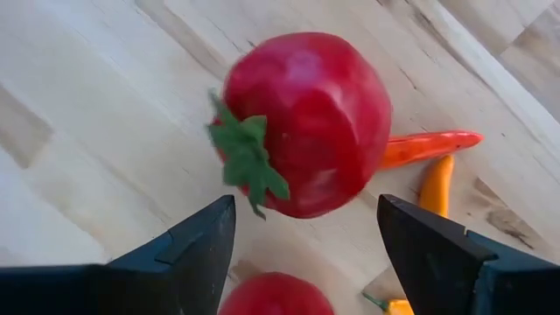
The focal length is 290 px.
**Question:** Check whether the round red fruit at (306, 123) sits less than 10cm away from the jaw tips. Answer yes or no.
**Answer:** yes

